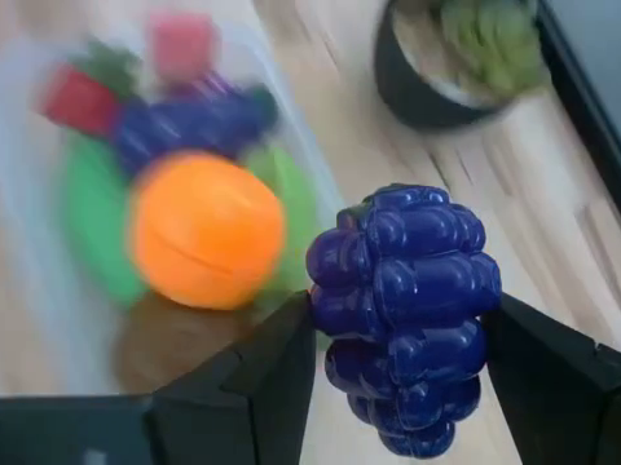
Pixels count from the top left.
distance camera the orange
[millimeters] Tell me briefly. About 131 mm.
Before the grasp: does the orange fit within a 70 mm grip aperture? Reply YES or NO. YES
